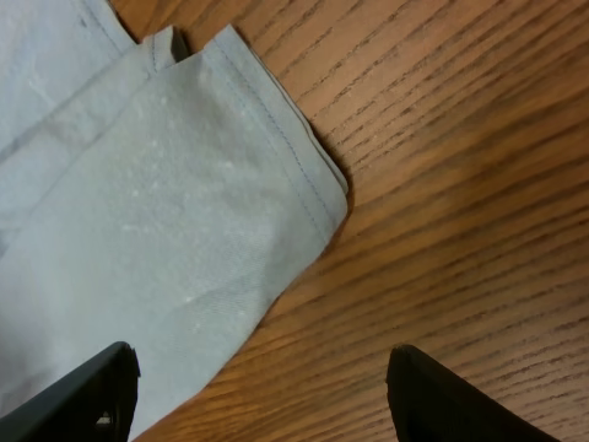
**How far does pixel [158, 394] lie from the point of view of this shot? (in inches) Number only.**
8.4

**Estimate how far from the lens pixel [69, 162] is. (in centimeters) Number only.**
18.6

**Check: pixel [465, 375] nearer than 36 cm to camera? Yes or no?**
Yes

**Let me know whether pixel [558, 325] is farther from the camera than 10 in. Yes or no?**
No

